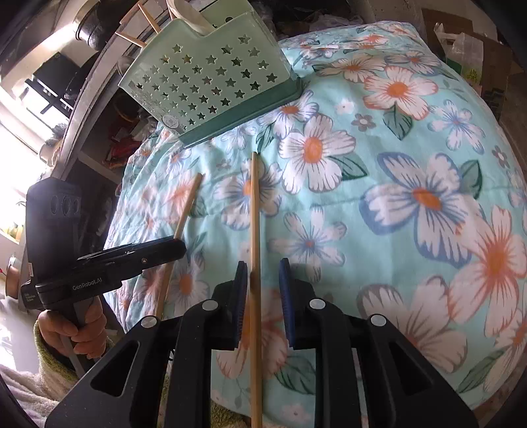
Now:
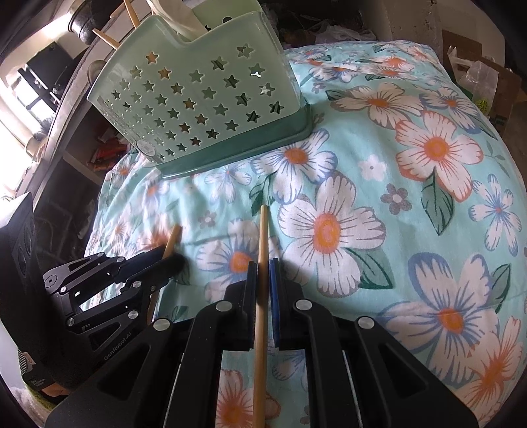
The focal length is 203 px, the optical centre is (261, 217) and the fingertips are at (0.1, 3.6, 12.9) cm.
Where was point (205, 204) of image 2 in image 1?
[221, 155]
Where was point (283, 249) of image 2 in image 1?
[282, 170]
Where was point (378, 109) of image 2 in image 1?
[351, 71]
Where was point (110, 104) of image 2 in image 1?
[141, 87]
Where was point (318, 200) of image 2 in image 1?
[305, 130]
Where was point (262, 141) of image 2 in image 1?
[264, 104]
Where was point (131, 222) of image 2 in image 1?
[157, 186]
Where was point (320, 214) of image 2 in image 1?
[307, 138]
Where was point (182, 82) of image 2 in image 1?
[201, 64]
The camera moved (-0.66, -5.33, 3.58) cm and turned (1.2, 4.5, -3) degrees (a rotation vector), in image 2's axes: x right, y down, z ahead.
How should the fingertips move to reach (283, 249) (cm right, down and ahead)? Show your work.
Match in image 1: (282, 170)
Lens distortion: small
With the camera's turn undone = (282, 170) rotated by (-1.2, -4.5, 3) degrees = (268, 175)
Shift in y = 175 - 249 = -74 px
Pixels from centre = 175 - 217 = -42 px
Depth = (focal length · move down - pixels from centre · move ahead) / shift = (203 · (-5.33) - (-42) · 3.58) / (-74) = (-1081.99 - (-150.36)) / (-74) = -931.63 / (-74) = 12.6 cm
Right of the camera = (x - centre x) · depth / focal length = (283 - 261) · 12.6 / 203 = 1.4 cm
Down from the camera = (y - centre y) · depth / focal length = (249 - 217) · 12.6 / 203 = 2.0 cm
From the fingertips = (right, down, depth) - fingertips = (1.4, 2.0, 12.6) - (0.1, 3.6, 12.9) = (1.3, -1.6, -0.3) cm
Between the fingers? maybe
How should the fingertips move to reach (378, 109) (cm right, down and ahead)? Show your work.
Match in image 1: (351, 71)
Lens distortion: too large to triangulate
Estimated depth ≈ 12.3 cm
Right of the camera ≈ 9.3 cm
Down from the camera ≈ -8.6 cm
From the fingertips = (right, down, depth) - fingertips = (9.3, -8.6, 12.3) - (0.1, 3.6, 12.9) = (9.2, -12.2, -0.6) cm
Between the fingers? no
